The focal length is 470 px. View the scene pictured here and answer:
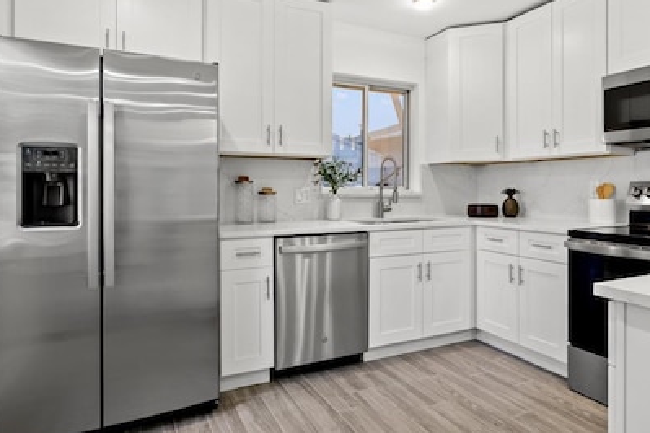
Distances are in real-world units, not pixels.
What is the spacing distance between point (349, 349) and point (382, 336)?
0.84ft

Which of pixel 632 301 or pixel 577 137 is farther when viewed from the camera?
pixel 577 137

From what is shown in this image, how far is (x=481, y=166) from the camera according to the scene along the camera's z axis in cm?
422

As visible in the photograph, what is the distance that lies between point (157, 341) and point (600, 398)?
2.36 meters

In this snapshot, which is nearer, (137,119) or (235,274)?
(137,119)

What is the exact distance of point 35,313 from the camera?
7.14ft

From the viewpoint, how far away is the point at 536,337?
2954mm

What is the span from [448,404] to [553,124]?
198cm

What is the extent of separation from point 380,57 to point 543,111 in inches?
55.5

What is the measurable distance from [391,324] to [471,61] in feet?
7.10

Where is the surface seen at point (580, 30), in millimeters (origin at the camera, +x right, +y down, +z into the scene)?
(1667, -1216, 2869)

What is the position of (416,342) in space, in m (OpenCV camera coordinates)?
(0.67, 0.90, 3.36)

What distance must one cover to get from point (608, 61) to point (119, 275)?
9.86 feet

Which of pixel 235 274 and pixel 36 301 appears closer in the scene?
pixel 36 301

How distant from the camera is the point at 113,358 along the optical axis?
7.58ft

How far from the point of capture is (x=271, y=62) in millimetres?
3099

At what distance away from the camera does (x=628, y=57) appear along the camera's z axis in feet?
8.51

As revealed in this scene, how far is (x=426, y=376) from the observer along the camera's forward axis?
291 centimetres

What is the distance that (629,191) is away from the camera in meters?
2.87

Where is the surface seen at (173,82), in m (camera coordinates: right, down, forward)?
(-0.75, -0.68, 2.35)

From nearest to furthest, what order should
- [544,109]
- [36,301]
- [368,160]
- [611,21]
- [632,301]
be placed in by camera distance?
[632,301], [36,301], [611,21], [544,109], [368,160]

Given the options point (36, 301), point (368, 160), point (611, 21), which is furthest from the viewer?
point (368, 160)

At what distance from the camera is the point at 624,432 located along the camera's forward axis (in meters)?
1.05
